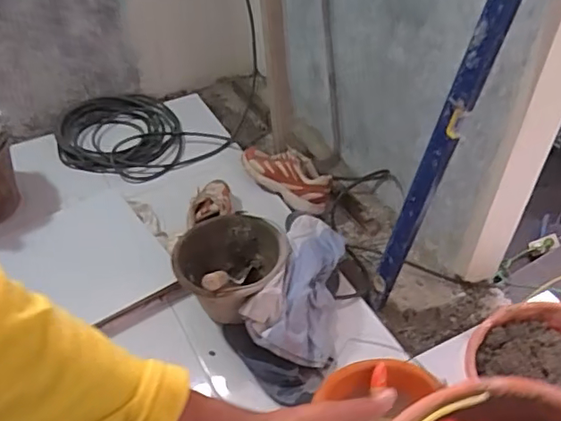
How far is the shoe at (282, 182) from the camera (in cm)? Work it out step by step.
Edges: (246, 149), (326, 207)
Physical size across the view: about 27.2 cm
Size in the image = sqrt((326 - 246)^2 + (207 - 149)^2) = 99 px
Focal length: about 550 px
Distance from the camera = focal length * physical size / size in the image = 550 * 27.2 / 99 = 151.1 cm
